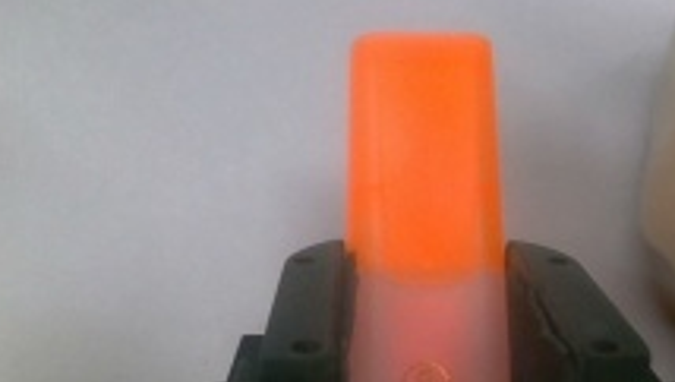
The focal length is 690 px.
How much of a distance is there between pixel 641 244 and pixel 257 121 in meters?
0.093

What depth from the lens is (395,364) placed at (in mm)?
78

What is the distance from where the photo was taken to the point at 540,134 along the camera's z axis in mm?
159

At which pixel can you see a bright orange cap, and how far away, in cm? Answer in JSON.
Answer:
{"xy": [424, 162], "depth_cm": 8.6}

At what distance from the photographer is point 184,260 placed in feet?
0.503

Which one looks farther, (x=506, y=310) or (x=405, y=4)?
(x=405, y=4)

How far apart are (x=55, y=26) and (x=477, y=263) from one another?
15.7 centimetres

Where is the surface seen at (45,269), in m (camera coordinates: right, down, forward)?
(-0.066, 0.018, 0.156)

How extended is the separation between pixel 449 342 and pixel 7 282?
117mm

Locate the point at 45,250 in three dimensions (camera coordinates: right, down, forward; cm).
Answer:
(-6.7, 1.4, 15.9)

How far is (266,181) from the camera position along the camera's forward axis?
0.529ft

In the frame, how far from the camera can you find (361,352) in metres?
0.080

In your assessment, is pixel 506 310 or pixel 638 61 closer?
pixel 506 310

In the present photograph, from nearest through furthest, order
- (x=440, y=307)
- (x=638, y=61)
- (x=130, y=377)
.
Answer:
(x=440, y=307) → (x=130, y=377) → (x=638, y=61)

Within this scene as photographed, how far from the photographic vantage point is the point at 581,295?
3.06 inches

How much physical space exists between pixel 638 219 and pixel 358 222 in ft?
0.280

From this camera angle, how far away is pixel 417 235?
0.083 metres

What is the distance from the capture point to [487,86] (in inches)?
3.56
